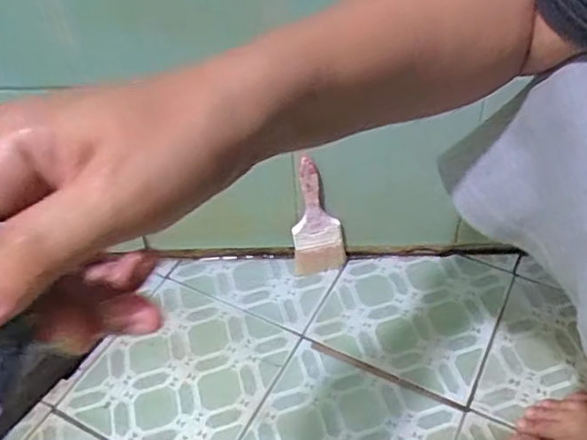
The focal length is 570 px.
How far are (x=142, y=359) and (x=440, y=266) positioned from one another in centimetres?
39.2

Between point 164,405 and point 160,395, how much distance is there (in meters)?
0.015

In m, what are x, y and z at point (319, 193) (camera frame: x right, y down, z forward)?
(0.031, -0.031, 0.677)

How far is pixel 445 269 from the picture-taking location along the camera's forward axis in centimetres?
74.5

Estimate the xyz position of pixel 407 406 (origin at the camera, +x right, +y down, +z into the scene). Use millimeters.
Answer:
(125, 204, 619)

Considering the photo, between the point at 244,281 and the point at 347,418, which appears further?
the point at 244,281

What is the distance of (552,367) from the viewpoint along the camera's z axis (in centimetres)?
64.3

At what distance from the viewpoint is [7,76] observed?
0.617m

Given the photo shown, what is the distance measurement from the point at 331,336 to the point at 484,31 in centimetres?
45.8

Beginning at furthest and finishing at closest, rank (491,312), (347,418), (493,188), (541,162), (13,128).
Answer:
(491,312), (347,418), (493,188), (541,162), (13,128)

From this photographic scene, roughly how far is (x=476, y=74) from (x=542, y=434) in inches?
16.29

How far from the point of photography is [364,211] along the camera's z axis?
0.695m

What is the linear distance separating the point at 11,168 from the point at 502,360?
602mm

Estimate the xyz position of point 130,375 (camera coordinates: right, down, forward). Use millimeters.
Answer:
(-189, 181, 670)

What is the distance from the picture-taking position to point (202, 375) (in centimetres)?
67.0

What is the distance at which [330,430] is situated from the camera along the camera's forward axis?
60.7 centimetres

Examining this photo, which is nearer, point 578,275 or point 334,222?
point 578,275

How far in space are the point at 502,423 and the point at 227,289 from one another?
1.202ft

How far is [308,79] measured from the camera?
242mm

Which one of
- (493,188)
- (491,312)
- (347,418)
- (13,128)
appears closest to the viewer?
(13,128)

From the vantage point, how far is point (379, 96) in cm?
28.8

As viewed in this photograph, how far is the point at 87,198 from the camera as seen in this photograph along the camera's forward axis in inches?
6.93

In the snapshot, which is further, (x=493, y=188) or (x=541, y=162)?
(x=493, y=188)
